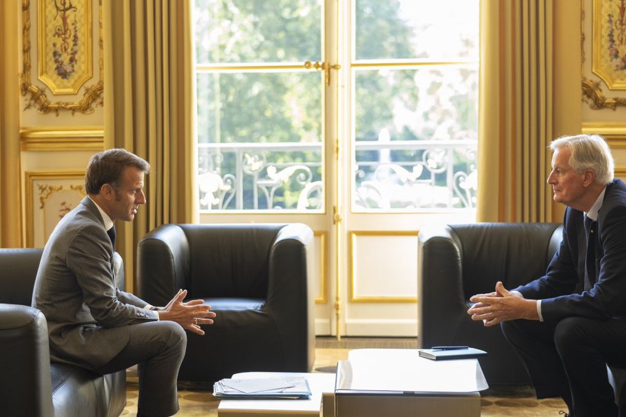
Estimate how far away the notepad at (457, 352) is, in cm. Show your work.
Endpoints: (418, 355), (485, 351)
Physical size ~ 22.2 cm
Size in pixels = sqrt((485 - 418)**2 + (355 - 351)**2) = 67 px
Focal length ~ 760 px
Depth = focal length * physical size / size in pixels = 760 * 22.2 / 67 = 251.8 cm
